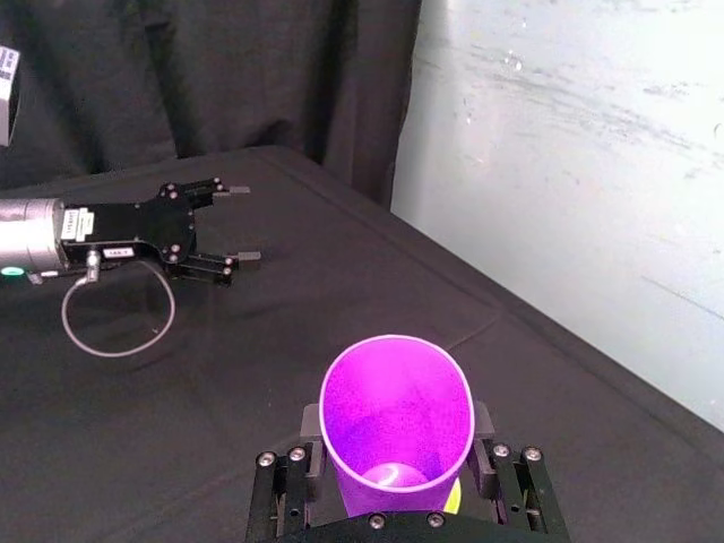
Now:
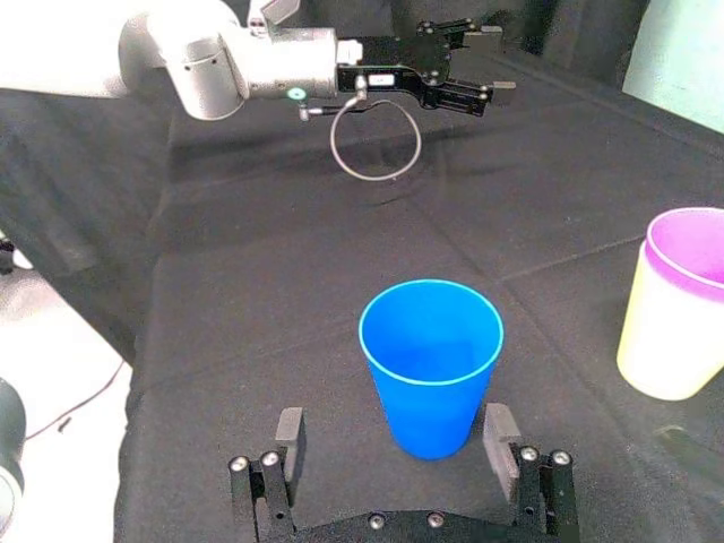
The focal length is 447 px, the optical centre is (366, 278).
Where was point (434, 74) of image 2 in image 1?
[175, 248]
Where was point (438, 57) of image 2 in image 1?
[180, 228]
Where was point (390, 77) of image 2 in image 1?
[129, 250]
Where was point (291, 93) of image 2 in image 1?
[5, 271]
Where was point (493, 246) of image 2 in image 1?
[252, 414]
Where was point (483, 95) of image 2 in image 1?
[227, 269]
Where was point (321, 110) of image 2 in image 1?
[56, 272]
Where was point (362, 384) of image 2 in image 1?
out of view
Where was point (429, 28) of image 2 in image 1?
[173, 192]
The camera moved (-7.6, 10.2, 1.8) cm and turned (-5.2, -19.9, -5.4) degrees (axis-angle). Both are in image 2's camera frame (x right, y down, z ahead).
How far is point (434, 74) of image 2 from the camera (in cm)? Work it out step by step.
In image 1: (175, 248)
Lens distortion: small
Corrected for the turn = (175, 248) rotated by (5.2, 19.9, 5.4) degrees = (345, 201)
Parallax in y = 201 - 74 = 127 px
Pixels from centre = 201 - 278 = -77 px
Depth = (focal length · move down - pixels from centre · move ahead) / parallax = (447 · 10.2 - (-77) · 1.8) / 127 = (4559.4 - (-138.6)) / 127 = 4698 / 127 = 37.0 cm
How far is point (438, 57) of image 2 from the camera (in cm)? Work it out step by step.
In image 1: (180, 228)
Lens distortion: small
Corrected for the turn = (180, 228) rotated by (5.2, 19.9, 5.4) degrees = (350, 182)
Parallax in y = 182 - 57 = 125 px
Pixels from centre = 182 - 278 = -96 px
Depth = (focal length · move down - pixels from centre · move ahead) / parallax = (447 · 10.2 - (-96) · 1.8) / 125 = (4559.4 - (-172.8)) / 125 = 4732.2 / 125 = 37.9 cm
